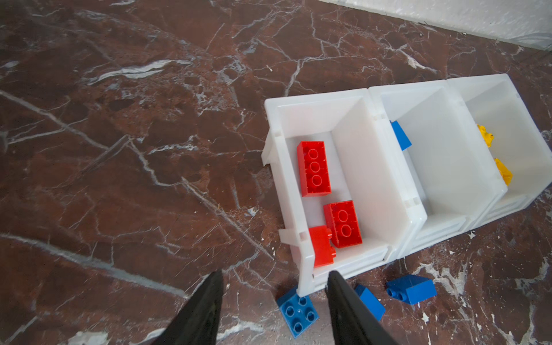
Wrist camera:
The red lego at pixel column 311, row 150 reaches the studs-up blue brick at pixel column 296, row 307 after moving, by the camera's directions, 24 millimeters to the left, 157 millimeters down and 45 millimeters back.
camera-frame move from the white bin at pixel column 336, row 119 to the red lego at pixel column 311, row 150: 33 millimeters to the left, 38 millimeters down and 4 millimeters back
